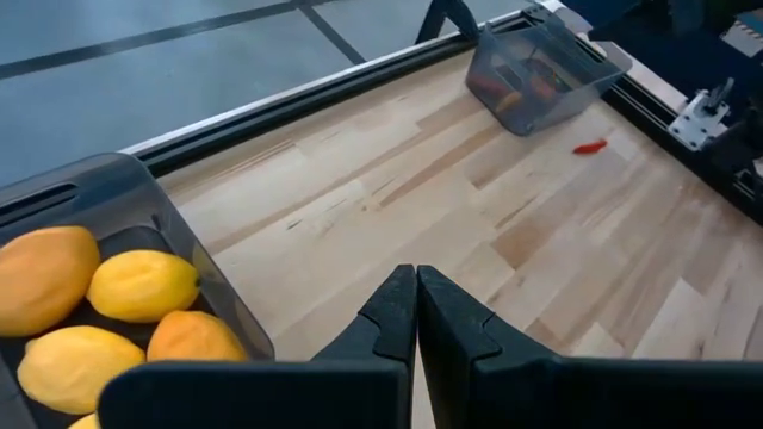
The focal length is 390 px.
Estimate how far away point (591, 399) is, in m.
0.036
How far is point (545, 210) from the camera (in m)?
0.451
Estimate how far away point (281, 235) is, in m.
0.353
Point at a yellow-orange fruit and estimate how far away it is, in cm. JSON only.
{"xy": [192, 337], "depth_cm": 24.1}
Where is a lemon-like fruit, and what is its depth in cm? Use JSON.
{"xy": [144, 287], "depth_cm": 25.7}
